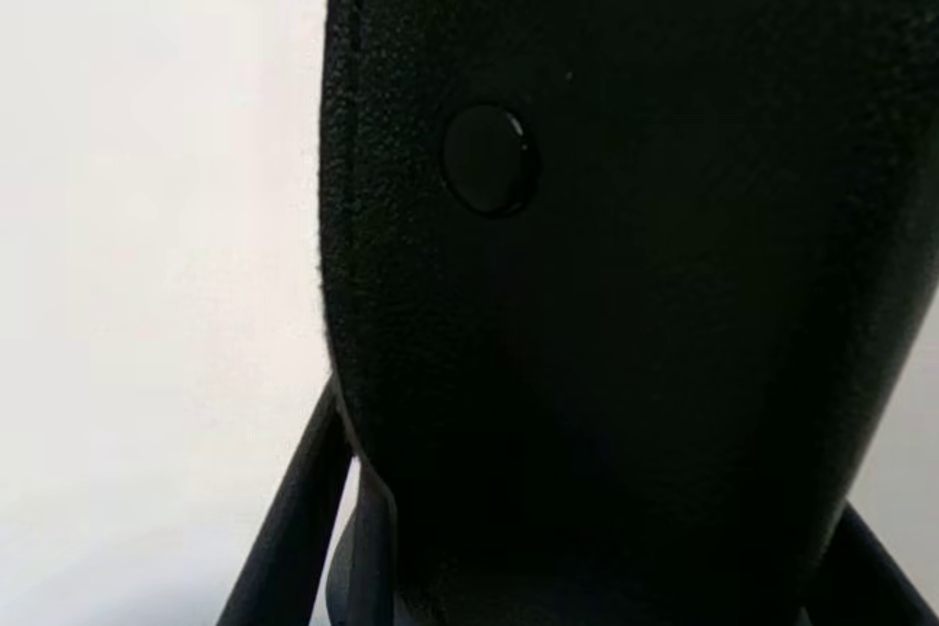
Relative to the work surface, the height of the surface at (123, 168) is 0.0 cm.
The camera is 16.7 cm above the work surface.
